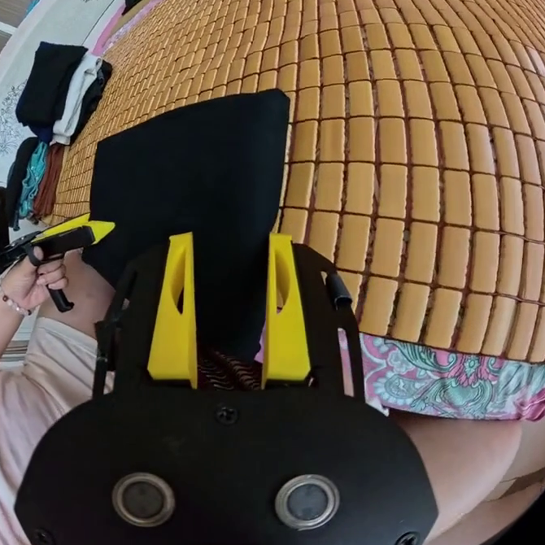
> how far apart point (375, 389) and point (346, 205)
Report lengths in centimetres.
It's about 16.9 centimetres.
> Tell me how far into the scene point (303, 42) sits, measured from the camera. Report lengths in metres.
0.187 metres.
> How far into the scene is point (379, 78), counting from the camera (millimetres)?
Roughly 158 millimetres from the viewpoint.
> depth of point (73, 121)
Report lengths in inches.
That's 17.9 inches.
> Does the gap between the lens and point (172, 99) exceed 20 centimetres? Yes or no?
yes
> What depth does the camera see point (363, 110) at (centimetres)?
16.7 centimetres, roughly.
